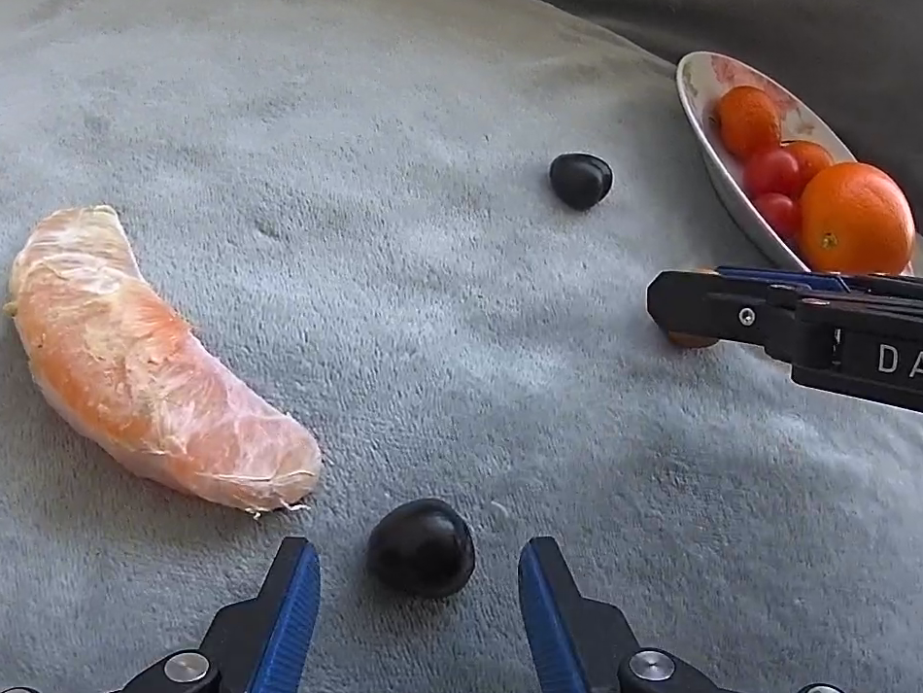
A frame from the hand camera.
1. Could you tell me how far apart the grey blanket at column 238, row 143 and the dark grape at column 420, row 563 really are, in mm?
147 millimetres
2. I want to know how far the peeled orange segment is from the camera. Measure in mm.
120 millimetres
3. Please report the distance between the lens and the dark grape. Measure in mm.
123 millimetres
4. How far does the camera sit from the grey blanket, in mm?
181 millimetres
